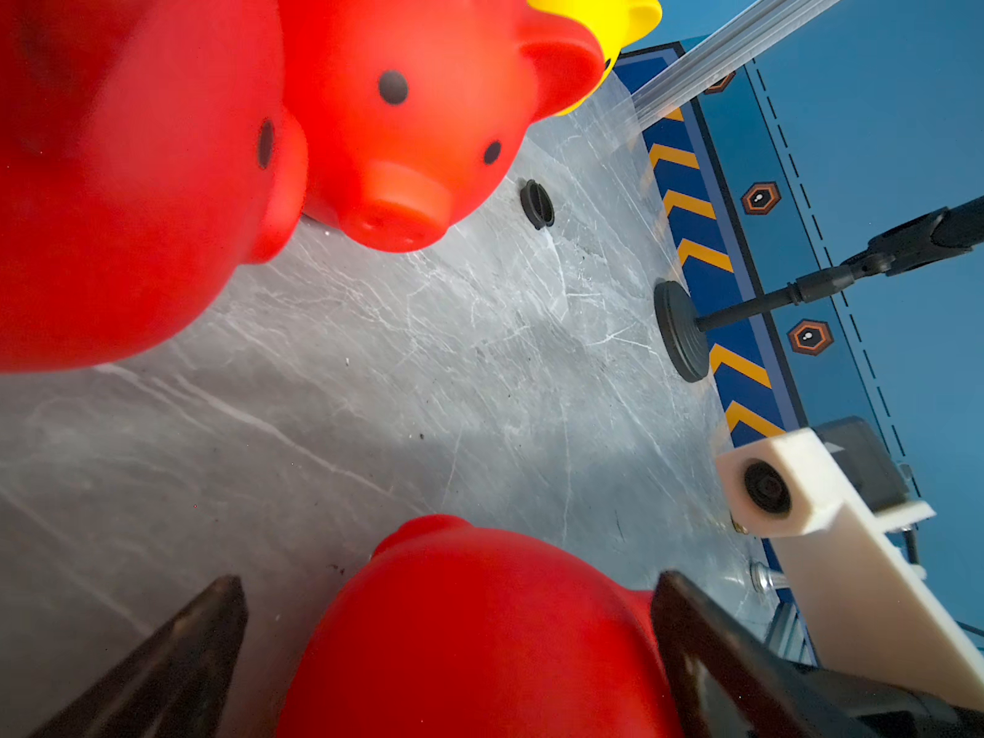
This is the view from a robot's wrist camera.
Operator: Are my fingertips within 200 mm of the yellow piggy bank at pixel (x=621, y=24)?
Robot: No.
Operator: how far do the fingers have to go forward to get to the red piggy bank at pixel (x=420, y=85)
Use mm. No need to be exact.
Robot: 66 mm.
Operator: What side-to-side motion aligns the claw with the red piggy bank at pixel (x=420, y=85)? Use mm. No need to be exact.
Robot: 8 mm to the left.
Operator: How big a vertical shift, in the tool frame, aims the gripper at the red piggy bank at pixel (x=420, y=85)? Use mm. No need to be exact.
Robot: 100 mm up.
